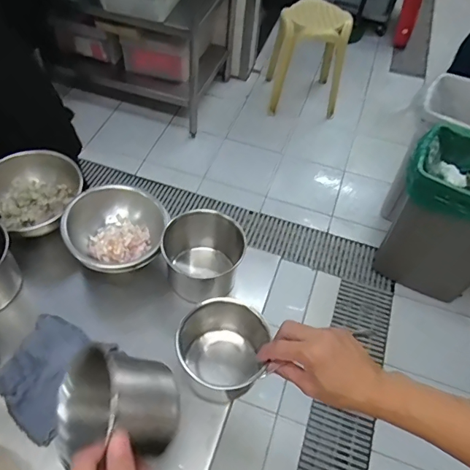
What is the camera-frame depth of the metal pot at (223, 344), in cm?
57.1
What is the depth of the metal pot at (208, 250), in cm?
66.2
